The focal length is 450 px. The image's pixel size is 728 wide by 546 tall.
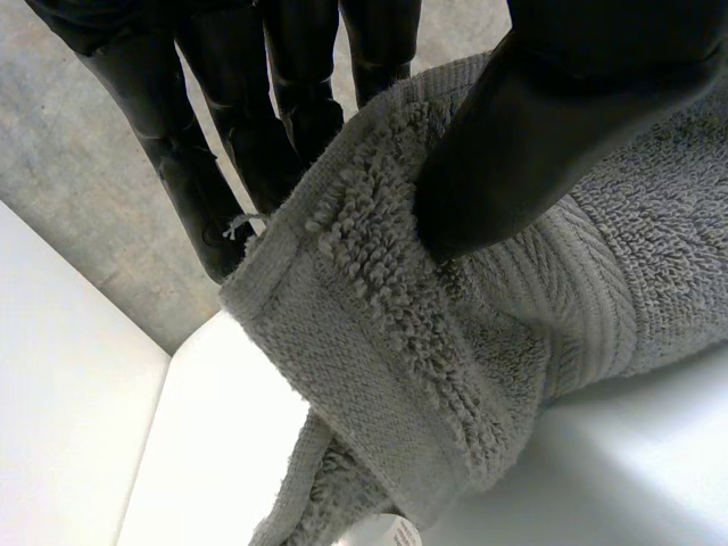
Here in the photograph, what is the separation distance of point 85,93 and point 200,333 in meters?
0.350

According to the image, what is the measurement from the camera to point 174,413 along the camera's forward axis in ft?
1.674

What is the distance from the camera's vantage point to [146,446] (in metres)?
0.486

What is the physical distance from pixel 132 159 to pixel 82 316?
0.217 meters

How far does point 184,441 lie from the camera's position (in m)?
0.454

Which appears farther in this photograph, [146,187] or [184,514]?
[146,187]

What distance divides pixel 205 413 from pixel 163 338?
23.6cm

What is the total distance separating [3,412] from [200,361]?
0.227 meters

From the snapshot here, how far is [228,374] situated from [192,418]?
0.060 meters

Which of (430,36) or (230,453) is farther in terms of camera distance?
(430,36)

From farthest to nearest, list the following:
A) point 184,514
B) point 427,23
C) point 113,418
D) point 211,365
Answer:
point 427,23 → point 211,365 → point 113,418 → point 184,514

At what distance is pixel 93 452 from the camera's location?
42.5 cm

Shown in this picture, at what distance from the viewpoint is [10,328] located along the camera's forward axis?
439 mm

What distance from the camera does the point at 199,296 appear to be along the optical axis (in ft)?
2.196

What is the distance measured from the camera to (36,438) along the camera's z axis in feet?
1.254

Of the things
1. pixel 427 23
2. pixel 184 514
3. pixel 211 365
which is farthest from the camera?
pixel 427 23

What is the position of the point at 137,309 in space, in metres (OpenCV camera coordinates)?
(-0.333, 0.049, 0.649)

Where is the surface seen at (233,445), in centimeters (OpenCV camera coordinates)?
(-12.1, 15.6, 41.1)

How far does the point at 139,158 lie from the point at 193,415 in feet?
1.163

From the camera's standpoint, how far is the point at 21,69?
0.542 meters

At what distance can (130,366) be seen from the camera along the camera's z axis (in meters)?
0.562

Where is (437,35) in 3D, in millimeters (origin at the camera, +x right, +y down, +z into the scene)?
(109, -366, 672)

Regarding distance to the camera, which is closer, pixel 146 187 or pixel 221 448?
pixel 221 448
